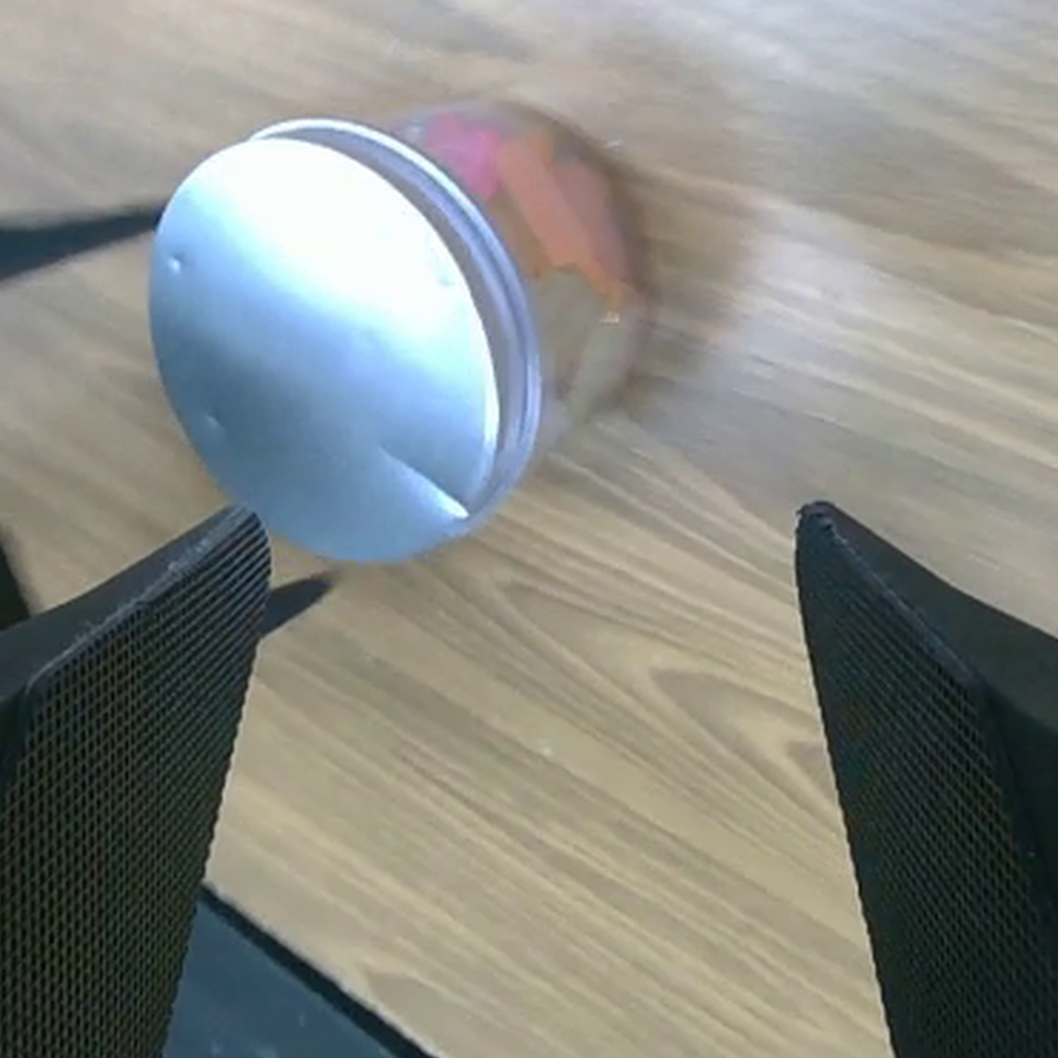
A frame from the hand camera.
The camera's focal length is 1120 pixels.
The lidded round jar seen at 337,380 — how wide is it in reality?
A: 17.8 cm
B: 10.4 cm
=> B
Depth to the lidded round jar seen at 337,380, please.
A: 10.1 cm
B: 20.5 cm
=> B
